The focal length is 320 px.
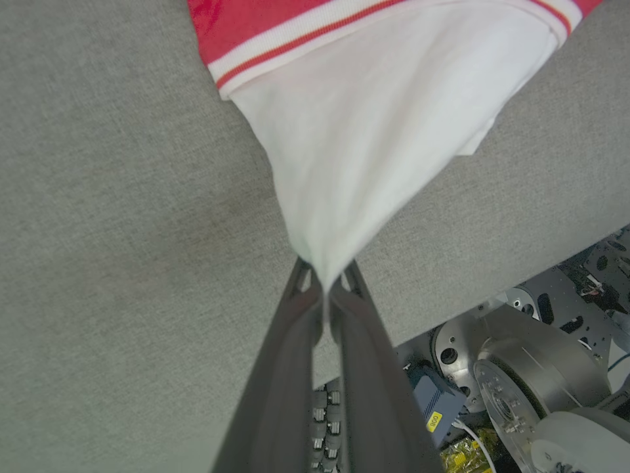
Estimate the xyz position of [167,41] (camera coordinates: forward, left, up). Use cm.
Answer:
(14.5, 6.7, 8.8)

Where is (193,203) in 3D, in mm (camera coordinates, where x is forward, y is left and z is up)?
(162, 60, 17)

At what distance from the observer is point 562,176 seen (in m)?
0.194

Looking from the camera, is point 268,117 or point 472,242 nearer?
point 268,117

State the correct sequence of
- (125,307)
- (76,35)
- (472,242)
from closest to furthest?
(76,35) < (125,307) < (472,242)

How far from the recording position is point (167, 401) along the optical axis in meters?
0.191

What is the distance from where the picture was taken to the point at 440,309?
8.35 inches

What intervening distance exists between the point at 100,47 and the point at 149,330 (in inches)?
5.46

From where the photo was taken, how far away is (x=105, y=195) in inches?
6.13

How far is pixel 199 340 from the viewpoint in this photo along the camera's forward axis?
183 mm

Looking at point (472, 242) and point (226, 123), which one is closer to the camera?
point (226, 123)

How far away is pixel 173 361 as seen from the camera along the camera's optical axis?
184mm

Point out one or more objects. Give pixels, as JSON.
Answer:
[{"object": "garment", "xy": [368, 132]}]

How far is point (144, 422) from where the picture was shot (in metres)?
0.192

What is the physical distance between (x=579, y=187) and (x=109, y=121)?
0.903ft

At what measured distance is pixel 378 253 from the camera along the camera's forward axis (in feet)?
0.610

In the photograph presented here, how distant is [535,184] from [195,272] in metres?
0.208

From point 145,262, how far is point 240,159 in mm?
71
